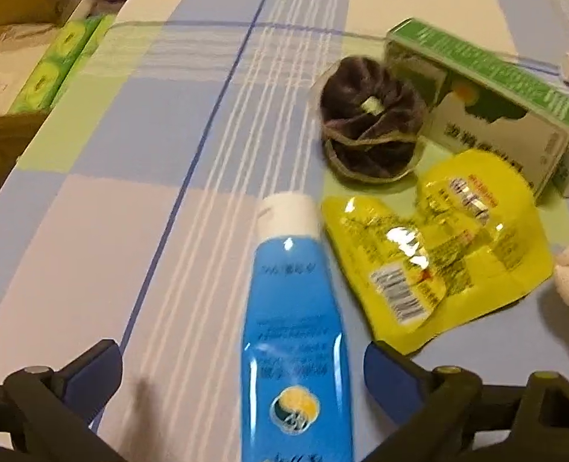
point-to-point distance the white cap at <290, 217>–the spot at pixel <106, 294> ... 9.4 cm
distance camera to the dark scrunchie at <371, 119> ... 21.7 cm
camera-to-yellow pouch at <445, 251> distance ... 18.2 cm
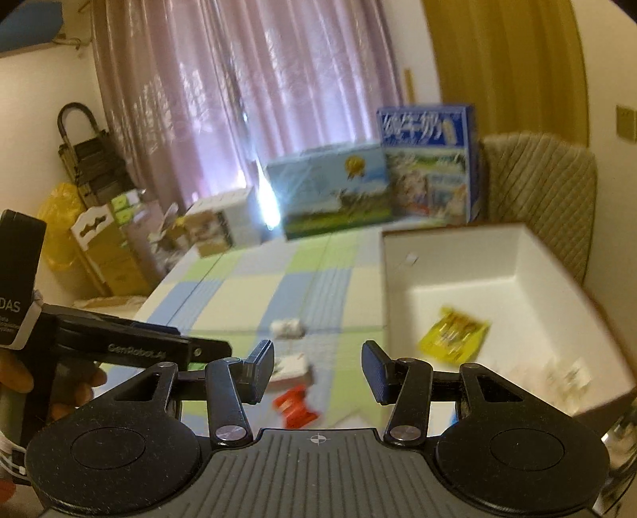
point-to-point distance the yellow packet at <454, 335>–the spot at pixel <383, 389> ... 32.8 cm
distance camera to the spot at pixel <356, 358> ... 40.9 cm
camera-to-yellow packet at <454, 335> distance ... 37.4 cm
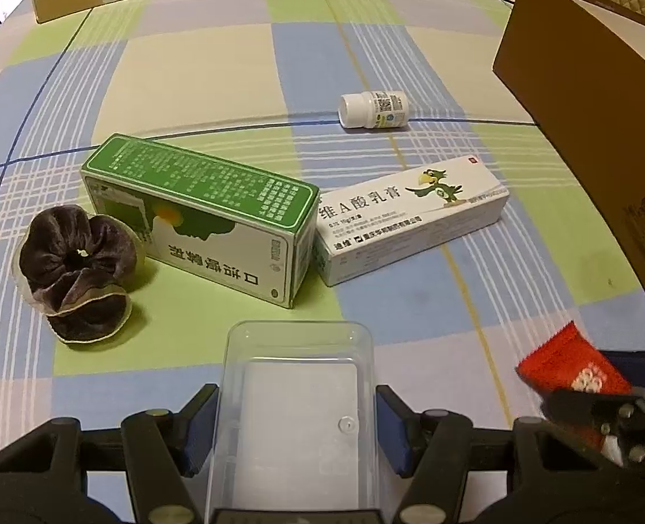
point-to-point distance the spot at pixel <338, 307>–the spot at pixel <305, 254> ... 3.6 cm
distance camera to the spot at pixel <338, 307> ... 21.4 cm
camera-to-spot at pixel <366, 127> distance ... 30.2 cm
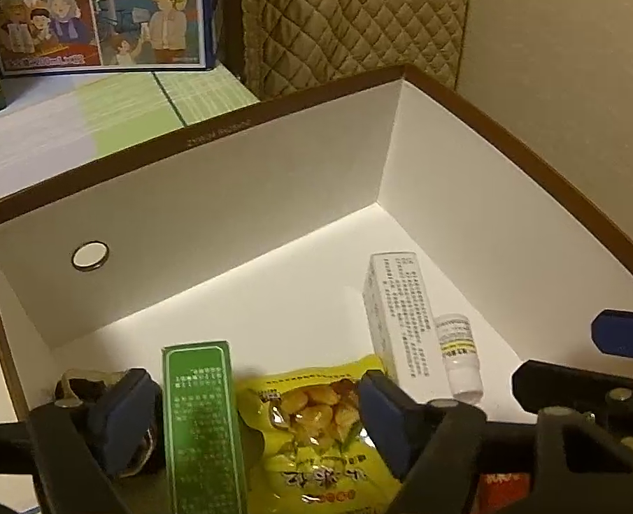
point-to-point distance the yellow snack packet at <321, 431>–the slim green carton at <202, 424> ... 6.7 cm
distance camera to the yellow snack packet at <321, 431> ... 24.5 cm
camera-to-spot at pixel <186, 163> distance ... 23.5 cm
